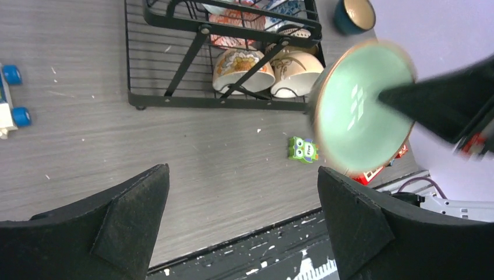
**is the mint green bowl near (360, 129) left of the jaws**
nope

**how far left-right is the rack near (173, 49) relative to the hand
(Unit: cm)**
13.8cm left

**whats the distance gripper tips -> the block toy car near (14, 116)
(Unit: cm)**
36.9cm

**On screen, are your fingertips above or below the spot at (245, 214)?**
above

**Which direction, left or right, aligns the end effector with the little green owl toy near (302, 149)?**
right

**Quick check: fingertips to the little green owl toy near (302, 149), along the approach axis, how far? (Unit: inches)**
10.2in

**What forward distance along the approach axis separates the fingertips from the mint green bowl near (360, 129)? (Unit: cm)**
8.9cm

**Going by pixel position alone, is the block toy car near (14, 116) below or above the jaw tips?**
above

